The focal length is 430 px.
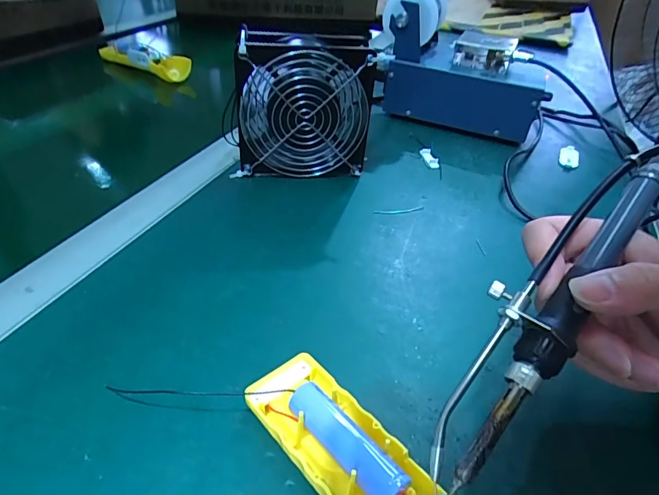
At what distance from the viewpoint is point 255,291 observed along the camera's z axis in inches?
11.98

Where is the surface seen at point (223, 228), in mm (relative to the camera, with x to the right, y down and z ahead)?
(-87, -15, 350)

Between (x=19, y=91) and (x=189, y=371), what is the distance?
2.728 feet

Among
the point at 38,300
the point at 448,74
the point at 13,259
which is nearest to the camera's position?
the point at 38,300

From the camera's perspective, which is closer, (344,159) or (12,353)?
(12,353)

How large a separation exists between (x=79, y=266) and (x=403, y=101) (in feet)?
1.30

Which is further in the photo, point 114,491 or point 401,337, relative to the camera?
point 401,337

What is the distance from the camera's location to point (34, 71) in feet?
2.58

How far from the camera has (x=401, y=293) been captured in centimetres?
31.3

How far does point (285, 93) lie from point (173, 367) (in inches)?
9.36

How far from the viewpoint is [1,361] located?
24.5cm

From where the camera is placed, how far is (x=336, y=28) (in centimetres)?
92.9

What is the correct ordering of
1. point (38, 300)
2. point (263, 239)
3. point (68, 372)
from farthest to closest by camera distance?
point (263, 239) > point (38, 300) > point (68, 372)

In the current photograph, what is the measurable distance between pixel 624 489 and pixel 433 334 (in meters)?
0.12

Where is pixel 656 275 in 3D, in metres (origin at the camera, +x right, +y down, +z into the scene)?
(0.134, 0.012, 0.175)

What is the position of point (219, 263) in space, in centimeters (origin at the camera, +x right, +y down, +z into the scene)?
(-8.3, 1.2, 32.2)

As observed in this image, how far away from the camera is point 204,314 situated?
0.28 m

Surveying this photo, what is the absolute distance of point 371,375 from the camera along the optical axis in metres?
0.26

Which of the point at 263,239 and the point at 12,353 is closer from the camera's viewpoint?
the point at 12,353

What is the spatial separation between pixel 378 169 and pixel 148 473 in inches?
13.44

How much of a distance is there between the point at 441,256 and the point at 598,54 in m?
0.73

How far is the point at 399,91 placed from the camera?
0.52m

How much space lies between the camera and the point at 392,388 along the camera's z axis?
0.25 m
